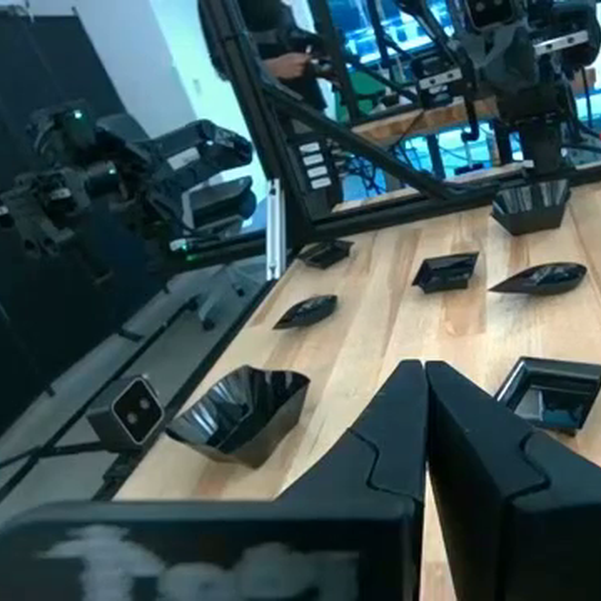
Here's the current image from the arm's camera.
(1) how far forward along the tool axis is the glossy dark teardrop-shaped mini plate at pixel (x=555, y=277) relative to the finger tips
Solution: 356 mm.
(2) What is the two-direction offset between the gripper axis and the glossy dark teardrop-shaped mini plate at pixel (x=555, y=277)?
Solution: Right: 141 mm and down: 93 mm.
